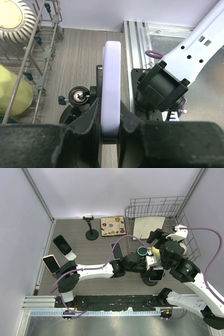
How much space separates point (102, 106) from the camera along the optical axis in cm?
9.3

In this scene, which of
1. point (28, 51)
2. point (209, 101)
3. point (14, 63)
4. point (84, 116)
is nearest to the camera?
point (84, 116)

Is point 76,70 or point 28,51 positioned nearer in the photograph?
point 28,51

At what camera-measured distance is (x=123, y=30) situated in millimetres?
495

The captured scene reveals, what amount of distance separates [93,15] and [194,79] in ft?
1.304

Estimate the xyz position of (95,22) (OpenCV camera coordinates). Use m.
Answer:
(-0.060, -0.227, 0.498)

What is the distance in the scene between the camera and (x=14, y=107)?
0.248 metres

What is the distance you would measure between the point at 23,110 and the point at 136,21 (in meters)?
0.457

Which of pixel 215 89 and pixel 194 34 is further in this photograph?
pixel 215 89

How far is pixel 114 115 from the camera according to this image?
0.091 meters

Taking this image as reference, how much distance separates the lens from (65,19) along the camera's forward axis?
0.481 m

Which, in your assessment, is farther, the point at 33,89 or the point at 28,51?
the point at 33,89

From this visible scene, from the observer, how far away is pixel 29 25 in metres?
0.304

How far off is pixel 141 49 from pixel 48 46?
278 millimetres

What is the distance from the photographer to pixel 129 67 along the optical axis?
0.412m

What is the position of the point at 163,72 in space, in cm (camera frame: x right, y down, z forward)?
(8.6, -2.0, 22.9)

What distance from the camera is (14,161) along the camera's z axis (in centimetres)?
2.9

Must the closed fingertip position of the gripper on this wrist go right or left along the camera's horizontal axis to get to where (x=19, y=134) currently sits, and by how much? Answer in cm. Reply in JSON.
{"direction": "left", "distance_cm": 1.9}

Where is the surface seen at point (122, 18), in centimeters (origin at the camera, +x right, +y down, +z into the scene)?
(3.6, -23.8, 49.3)

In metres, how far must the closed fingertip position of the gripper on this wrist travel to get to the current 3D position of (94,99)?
0.025

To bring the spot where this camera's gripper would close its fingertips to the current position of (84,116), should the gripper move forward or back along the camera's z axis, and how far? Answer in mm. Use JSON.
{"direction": "back", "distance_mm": 57}

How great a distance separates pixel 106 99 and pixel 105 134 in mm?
23

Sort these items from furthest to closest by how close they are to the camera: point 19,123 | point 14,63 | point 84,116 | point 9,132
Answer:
1. point 14,63
2. point 19,123
3. point 84,116
4. point 9,132

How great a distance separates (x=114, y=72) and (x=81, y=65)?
0.315 m

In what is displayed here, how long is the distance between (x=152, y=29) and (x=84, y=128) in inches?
20.06

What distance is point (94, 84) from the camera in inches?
14.70

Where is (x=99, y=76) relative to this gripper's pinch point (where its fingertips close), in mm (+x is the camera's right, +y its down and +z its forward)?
(-12, -29, 17)
